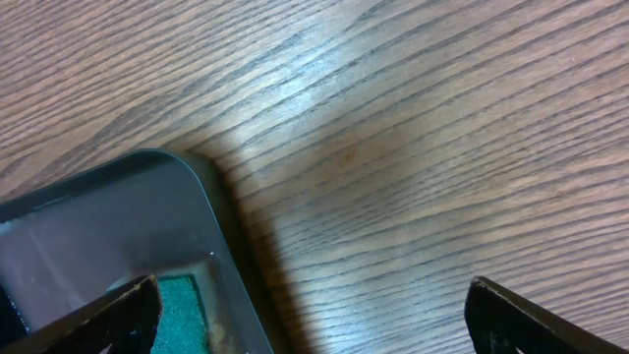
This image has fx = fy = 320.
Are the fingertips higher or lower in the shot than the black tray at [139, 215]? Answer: lower
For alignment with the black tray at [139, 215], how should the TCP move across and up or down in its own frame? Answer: 4.3 inches left / 1.3 inches down
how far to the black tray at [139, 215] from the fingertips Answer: roughly 5.9 inches
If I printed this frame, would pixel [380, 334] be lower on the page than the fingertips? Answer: yes
